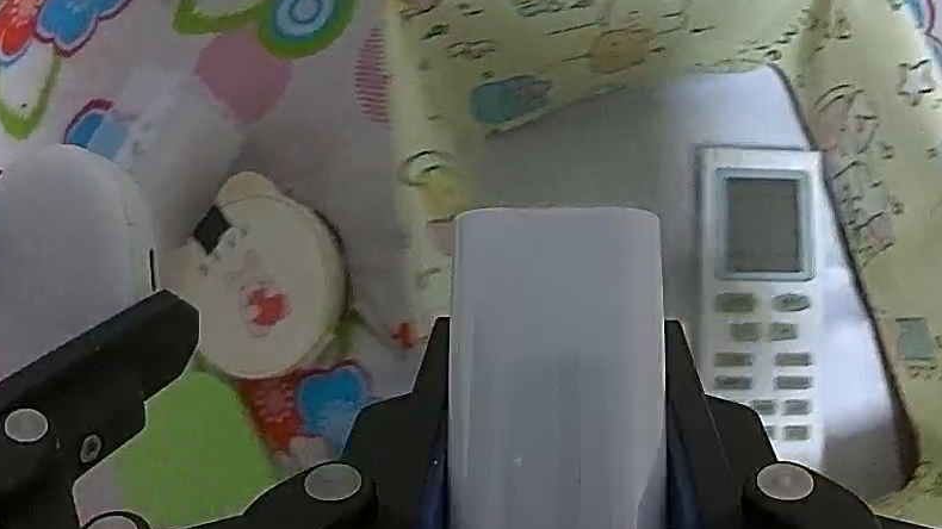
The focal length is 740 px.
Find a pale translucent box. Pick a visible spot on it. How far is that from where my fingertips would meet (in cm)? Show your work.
Where the fingertips would meet: at (561, 360), depth ≈ 12.9 cm
Pale translucent box: at (557, 416), depth ≈ 8.4 cm
Ahead = object depth - fingertip depth = 8.4 - 12.9 = -4.5 cm
Right of the fingertips ≈ -0.1 cm
Down from the fingertips ≈ -0.6 cm
Straight-line distance = √(ahead² + right² + down²) = √((-4.5)² + (-0.1)² + (-0.6)²) = 4.5 cm
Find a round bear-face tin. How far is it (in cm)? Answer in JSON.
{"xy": [271, 285], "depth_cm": 26.5}
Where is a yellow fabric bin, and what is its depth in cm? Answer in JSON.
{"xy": [623, 35], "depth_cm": 24.2}
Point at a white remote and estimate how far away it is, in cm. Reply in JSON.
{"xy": [762, 285], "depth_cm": 23.9}
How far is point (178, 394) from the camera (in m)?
0.257
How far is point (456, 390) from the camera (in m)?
0.087
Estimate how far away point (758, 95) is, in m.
0.286
